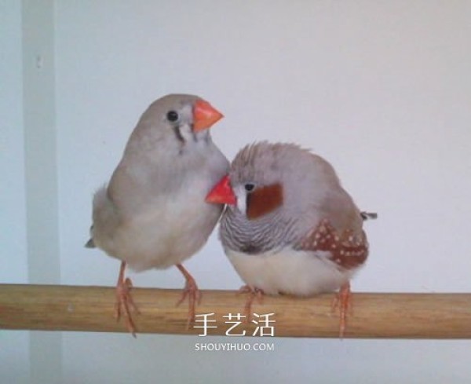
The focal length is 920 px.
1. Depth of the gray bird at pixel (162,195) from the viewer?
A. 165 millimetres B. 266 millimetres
B
